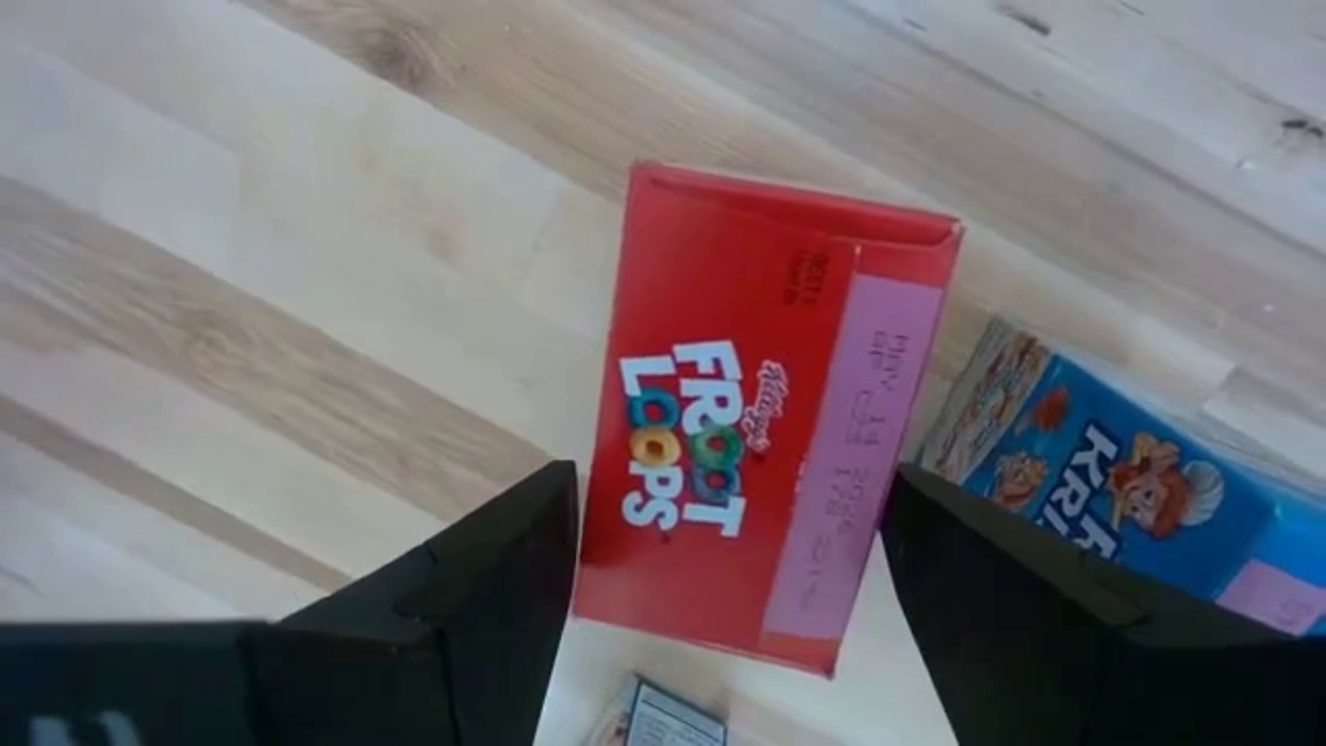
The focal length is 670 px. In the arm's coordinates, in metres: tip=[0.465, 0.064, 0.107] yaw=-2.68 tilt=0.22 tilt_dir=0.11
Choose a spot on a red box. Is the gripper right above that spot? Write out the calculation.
Red box: pixel (757, 415)
Spot straight below the gripper: (736, 492)
Offset right in the picture ~ 0.004 m
Offset up in the picture ~ 0.017 m
Picture right, in the arm's axes = (cos(yaw), sin(yaw)) = (cos(-2.68), sin(-2.68)) = (-0.895, -0.445)
Picture up, in the arm's axes = (-sin(yaw), cos(yaw)) = (0.445, -0.895)
Move = offset right * picture right + offset up * picture up = 0.004 * (-0.895, -0.445) + 0.017 * (0.445, -0.895) = (0.004, -0.017) m
Target = tip + move = (0.465, 0.064) + (0.004, -0.017) = (0.469, 0.047) m
Distance to move = sqrt(0.004**2 + (-0.017)**2) = 0.017 m
Lined up (within 0.02 m)? 0.017 < 0.02, so yes
